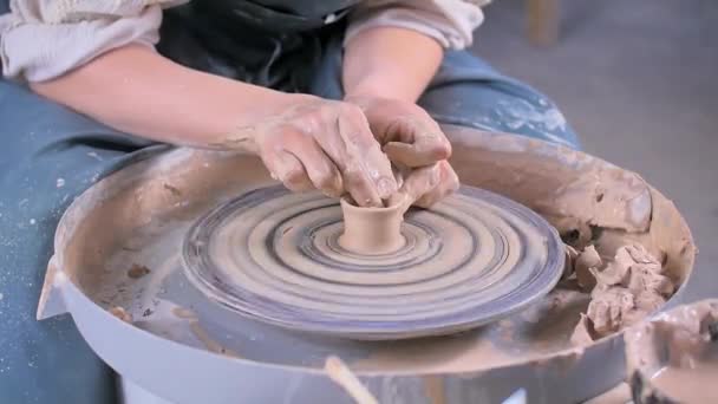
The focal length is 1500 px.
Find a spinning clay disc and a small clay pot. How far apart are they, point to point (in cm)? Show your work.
Spinning clay disc: pixel (374, 288), depth ≈ 115.8 cm
Small clay pot: pixel (372, 228), depth ≈ 119.2 cm
Difference across the image ≈ 4.6 cm
Depth difference = 119.2 − 115.8 = 3.4 cm
Distance = √(difference across the image² + depth difference²) = √(4.6² + 3.4²) = 5.7 cm
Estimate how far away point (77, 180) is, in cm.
129.3
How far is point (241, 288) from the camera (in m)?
1.155
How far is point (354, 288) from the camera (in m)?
1.157
